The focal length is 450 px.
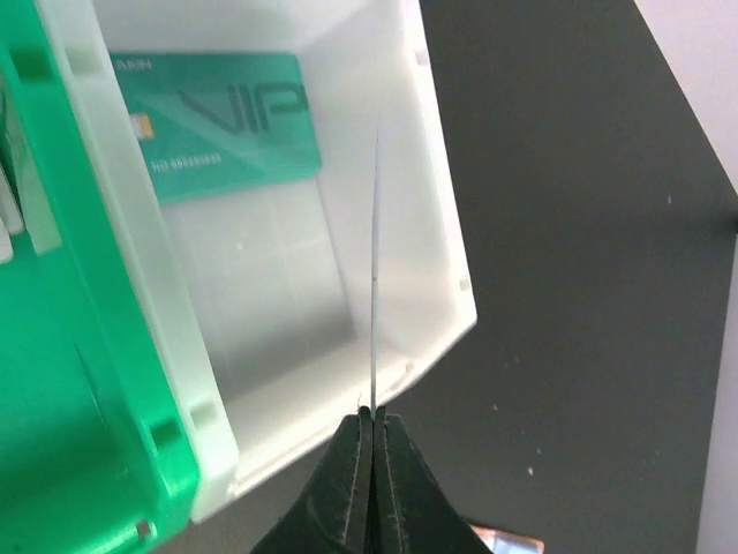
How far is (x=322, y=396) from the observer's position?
0.192m

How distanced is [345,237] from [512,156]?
177 millimetres

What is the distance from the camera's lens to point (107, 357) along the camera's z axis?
10.8cm

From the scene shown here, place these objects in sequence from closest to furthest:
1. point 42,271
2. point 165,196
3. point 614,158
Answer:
point 42,271
point 165,196
point 614,158

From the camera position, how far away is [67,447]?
16.3 centimetres

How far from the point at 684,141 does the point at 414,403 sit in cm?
53.8

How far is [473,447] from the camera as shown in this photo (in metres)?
0.318

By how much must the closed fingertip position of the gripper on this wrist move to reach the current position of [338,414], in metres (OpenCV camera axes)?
(-0.014, 0.022, 0.092)

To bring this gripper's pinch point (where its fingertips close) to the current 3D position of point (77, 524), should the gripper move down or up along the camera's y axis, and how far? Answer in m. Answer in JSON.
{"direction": "down", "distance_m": 0.041}

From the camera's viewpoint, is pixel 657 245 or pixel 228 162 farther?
pixel 657 245

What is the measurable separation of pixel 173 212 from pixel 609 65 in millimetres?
441

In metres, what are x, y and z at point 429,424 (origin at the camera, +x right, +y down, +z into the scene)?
(0.038, 0.091, 0.289)

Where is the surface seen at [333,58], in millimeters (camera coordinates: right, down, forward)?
(-15, -93, 189)

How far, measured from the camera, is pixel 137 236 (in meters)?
0.107

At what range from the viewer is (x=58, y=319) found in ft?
0.524

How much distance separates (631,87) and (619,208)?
132 millimetres

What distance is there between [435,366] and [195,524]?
0.159 metres

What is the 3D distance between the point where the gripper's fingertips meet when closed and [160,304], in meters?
0.060

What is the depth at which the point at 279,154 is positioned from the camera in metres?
0.204

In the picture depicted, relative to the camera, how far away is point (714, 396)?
2.241 feet

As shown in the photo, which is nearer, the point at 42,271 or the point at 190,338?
the point at 190,338

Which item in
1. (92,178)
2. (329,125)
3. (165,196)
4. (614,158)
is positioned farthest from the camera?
(614,158)

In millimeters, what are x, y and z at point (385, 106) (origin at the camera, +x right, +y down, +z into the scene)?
(6, -70, 182)

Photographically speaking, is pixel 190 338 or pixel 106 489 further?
pixel 106 489

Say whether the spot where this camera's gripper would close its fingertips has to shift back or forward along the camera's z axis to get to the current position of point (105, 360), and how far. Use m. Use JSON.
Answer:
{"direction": "forward", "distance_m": 0.018}

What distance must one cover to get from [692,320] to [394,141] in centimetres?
61.2

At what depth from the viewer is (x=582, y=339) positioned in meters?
0.413
